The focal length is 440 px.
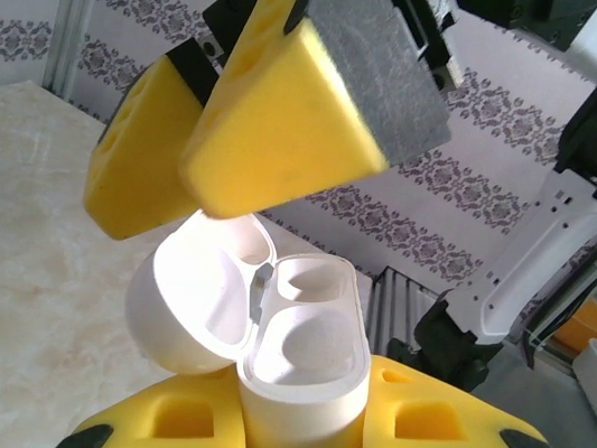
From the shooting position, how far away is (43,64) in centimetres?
80.4

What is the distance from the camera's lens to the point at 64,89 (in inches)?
33.29

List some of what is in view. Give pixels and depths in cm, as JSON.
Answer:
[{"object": "charging case", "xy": [299, 397], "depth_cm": 6.3}]

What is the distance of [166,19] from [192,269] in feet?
2.67

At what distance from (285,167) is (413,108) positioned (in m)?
0.04

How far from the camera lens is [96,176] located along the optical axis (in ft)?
0.42

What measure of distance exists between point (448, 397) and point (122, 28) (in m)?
0.88

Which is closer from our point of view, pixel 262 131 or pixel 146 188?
pixel 262 131

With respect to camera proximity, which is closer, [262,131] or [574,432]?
[262,131]

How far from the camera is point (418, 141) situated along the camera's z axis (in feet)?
0.34

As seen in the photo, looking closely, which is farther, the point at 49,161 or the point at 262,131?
the point at 49,161

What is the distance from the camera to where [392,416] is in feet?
0.21

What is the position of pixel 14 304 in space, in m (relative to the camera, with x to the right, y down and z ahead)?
(-0.272, 0.077, 0.420)

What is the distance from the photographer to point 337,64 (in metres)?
0.09

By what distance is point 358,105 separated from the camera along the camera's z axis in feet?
0.29

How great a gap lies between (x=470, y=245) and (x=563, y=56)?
0.59 metres

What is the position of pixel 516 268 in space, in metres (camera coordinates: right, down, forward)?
(0.220, 0.045, 0.441)

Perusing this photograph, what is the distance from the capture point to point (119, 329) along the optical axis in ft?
1.49
